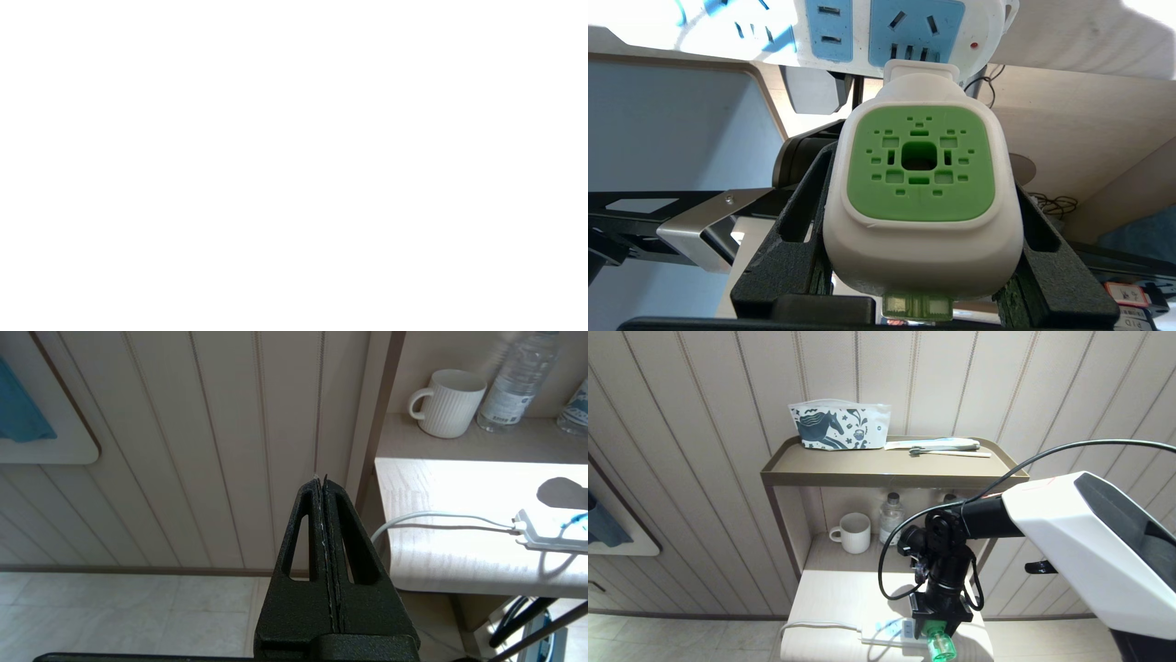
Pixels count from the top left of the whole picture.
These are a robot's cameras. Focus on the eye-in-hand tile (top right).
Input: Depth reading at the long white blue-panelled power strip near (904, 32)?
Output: 12.6 cm.
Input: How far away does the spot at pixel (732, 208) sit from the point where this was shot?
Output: 34.7 cm.
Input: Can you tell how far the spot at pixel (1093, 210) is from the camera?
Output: 177.7 cm.
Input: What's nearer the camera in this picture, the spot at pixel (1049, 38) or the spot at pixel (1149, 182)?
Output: The spot at pixel (1049, 38).
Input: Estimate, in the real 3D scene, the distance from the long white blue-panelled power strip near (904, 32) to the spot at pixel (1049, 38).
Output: 7.8 cm.
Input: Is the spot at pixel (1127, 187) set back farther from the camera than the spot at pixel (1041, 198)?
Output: No.
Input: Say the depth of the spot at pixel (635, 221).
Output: 34.0 cm.
